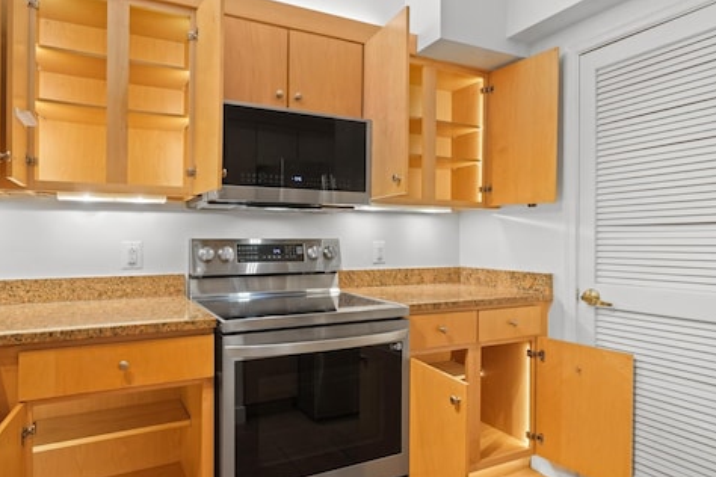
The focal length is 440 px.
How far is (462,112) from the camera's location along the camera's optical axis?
2729 millimetres

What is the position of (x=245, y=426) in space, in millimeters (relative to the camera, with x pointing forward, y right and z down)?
(1493, -401, 663)

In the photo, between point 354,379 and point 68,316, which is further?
point 354,379

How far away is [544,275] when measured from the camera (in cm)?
241

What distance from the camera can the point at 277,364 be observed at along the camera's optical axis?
5.08ft

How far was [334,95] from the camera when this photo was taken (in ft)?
6.91

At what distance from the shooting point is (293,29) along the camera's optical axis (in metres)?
2.00

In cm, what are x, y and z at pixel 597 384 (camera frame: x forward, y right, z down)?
(211, 108, 67)

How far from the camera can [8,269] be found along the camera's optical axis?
1.64 metres

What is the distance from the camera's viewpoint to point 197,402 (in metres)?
1.51

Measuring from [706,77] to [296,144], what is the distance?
63.7 inches

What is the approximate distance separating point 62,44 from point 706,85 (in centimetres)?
257

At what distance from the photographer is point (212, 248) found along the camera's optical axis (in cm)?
198

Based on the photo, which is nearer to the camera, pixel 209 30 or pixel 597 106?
pixel 209 30

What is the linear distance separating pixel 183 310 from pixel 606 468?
198 cm

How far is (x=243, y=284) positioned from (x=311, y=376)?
2.10ft

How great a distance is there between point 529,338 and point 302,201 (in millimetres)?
1379

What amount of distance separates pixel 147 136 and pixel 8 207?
2.08 feet

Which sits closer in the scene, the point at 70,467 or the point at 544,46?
the point at 70,467

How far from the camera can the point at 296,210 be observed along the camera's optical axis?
2251 mm

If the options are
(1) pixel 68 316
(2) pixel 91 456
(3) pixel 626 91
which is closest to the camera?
(1) pixel 68 316

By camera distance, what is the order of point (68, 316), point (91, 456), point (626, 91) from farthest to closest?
point (626, 91) → point (91, 456) → point (68, 316)

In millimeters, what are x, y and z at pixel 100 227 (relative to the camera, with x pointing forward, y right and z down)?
(1819, -1138, -50)
